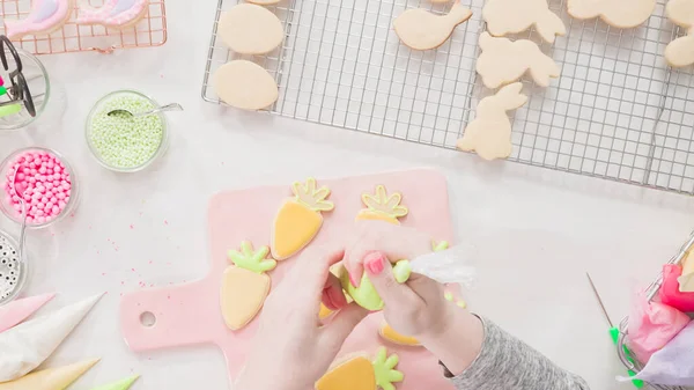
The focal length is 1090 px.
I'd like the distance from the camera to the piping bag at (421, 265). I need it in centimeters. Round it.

Approx. 83 centimeters

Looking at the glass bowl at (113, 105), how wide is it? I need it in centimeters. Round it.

Approx. 8 centimeters

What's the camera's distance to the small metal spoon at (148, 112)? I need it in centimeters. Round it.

Approx. 108 centimeters

